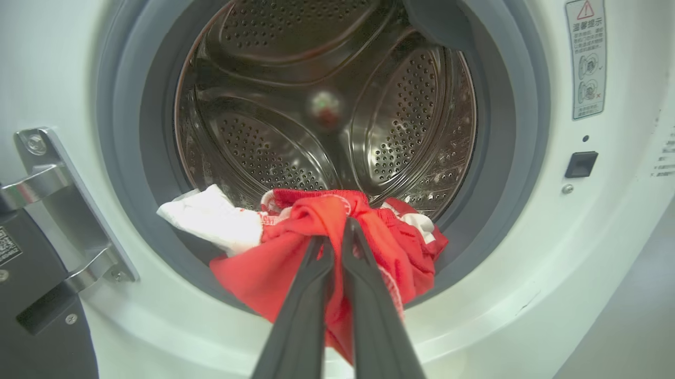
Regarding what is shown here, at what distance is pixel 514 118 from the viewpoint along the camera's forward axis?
0.174 m

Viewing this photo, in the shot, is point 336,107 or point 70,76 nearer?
point 70,76

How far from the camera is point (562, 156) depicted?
18.9 cm

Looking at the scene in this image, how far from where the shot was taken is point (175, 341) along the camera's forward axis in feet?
0.834

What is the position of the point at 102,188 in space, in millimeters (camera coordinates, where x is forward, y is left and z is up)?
(179, 170, 1)

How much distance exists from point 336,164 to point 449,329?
1.210 feet

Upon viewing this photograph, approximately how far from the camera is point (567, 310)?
25.6 cm

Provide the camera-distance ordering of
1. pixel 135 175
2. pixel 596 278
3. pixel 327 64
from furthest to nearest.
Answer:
pixel 327 64
pixel 596 278
pixel 135 175

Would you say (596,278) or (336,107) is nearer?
(596,278)

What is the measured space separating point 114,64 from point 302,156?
1.336ft

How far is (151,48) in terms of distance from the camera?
0.461 ft

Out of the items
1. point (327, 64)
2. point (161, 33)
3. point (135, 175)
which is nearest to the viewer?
point (161, 33)

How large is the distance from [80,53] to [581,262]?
407mm

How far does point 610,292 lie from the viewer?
0.807 ft

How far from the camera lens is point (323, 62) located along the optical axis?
1.460 ft

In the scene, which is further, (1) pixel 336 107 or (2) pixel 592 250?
(1) pixel 336 107

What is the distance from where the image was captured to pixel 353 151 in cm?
54.8

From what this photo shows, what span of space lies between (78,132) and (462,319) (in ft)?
1.222

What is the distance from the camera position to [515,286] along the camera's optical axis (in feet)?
0.836

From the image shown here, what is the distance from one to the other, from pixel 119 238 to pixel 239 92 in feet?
1.099

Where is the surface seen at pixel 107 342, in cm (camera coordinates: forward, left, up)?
(24.1, 22.5, -15.1)

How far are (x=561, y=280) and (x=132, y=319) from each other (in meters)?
0.408

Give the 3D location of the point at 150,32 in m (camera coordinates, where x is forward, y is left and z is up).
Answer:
(0.136, 0.105, 0.088)
